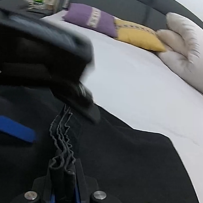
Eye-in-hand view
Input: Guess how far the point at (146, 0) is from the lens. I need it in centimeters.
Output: I'd say 169.6cm.
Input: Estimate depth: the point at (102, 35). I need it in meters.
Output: The depth is 1.095m.
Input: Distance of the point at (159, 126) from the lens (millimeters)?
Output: The point at (159, 126) sits about 409mm away.
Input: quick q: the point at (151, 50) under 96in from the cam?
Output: Yes.
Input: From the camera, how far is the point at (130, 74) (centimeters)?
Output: Looks like 62.8cm.
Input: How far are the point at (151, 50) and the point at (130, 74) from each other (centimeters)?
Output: That's roughly 86.3cm.
